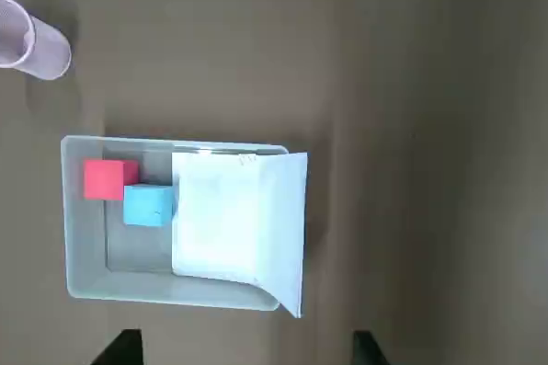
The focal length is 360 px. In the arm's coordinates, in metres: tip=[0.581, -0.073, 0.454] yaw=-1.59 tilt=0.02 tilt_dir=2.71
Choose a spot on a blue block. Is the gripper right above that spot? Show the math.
Blue block: pixel (147, 201)
Going straight down, the gripper lands at: (269, 212)
Error right in the picture ≈ -0.185 m
Error up in the picture ≈ 0.022 m
Picture right, in the arm's axes = (cos(yaw), sin(yaw)) = (cos(-1.59), sin(-1.59)) = (-0.019, -1.000)
Picture up, in the arm's axes = (-sin(yaw), cos(yaw)) = (1.000, -0.019)
Move = error right × picture right + error up × picture up = -0.185 × (-0.019, -1.000) + 0.022 × (1.000, -0.019) = (0.026, 0.185) m
New position = tip + move = (0.581, -0.073) + (0.026, 0.185) = (0.607, 0.112) m
Length of the move = √(0.026² + 0.185²) = 0.187 m
Lined up (within 0.02 m)? 0.187 ≥ 0.02, so no
